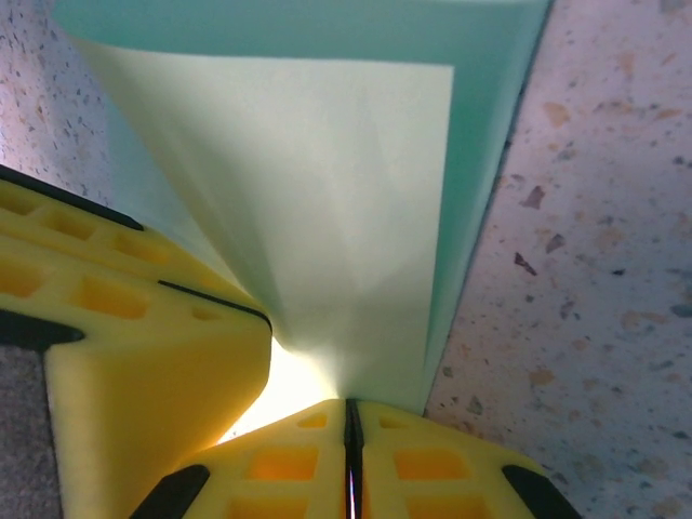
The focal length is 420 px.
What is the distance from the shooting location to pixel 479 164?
0.206ft

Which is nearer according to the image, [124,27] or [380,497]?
[380,497]

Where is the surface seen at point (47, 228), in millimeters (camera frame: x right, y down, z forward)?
(-49, -6, 69)

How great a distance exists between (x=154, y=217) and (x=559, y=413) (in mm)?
100

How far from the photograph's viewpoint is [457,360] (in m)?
0.076

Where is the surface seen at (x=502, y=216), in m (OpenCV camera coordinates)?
(0.023, -0.007, 0.064)

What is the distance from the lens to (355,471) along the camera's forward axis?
0.251 feet

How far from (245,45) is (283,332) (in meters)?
0.058

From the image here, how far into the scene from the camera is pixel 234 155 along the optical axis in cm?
8.4

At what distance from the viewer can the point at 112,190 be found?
0.114 meters

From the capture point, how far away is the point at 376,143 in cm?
6.9

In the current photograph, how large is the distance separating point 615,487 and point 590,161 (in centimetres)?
5.2

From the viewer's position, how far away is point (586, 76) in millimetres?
53

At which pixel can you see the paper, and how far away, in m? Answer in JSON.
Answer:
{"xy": [346, 207], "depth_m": 0.075}

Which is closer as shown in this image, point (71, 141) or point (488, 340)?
point (488, 340)

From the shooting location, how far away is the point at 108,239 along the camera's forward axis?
7.7 cm

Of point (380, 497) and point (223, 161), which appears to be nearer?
point (380, 497)
